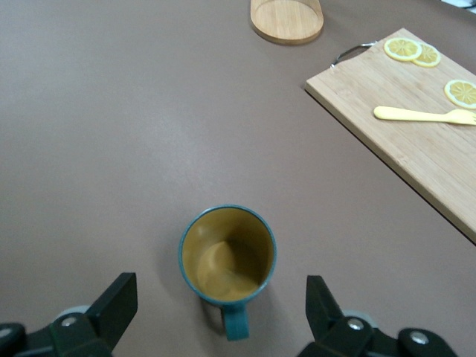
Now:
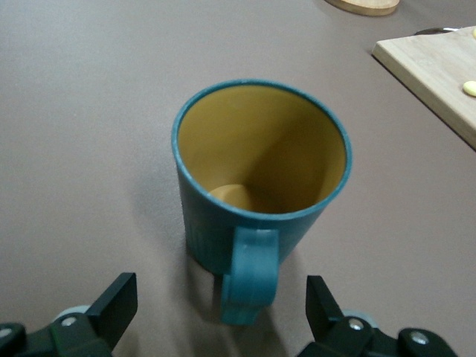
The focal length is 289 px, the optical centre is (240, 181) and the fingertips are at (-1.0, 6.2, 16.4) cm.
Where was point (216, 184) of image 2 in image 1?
[206, 248]
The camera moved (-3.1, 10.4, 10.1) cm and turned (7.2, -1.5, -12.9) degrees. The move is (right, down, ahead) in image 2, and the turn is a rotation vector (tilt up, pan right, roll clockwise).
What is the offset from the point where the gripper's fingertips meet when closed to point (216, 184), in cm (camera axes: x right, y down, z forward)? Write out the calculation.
Match in image 1: (206, 248)
Lens distortion: small
Corrected for the turn = (206, 248) rotated by (-7.2, 1.5, 12.9) degrees = (194, 278)
Shift in y = 278 - 184 = 94 px
Pixels from centre = 278 - 181 = 97 px
Depth = (focal length × move down - pixels from centre × move ahead) / shift = (289 × 10.4 - 97 × 10.1) / 94 = (3005.6 - 979.7) / 94 = 2025.9 / 94 = 21.6 cm
Right of the camera = (x - centre x) × depth / focal length = (216 - 240) × 21.6 / 289 = -1.8 cm
Down from the camera = (y - centre y) × depth / focal length = (184 - 181) × 21.6 / 289 = 0.2 cm
Offset = (right, down, depth) - fingertips = (-1.8, 0.2, 21.6) - (-1.0, 6.2, 16.4) = (-0.8, -6.0, 5.2) cm
Between the fingers? no
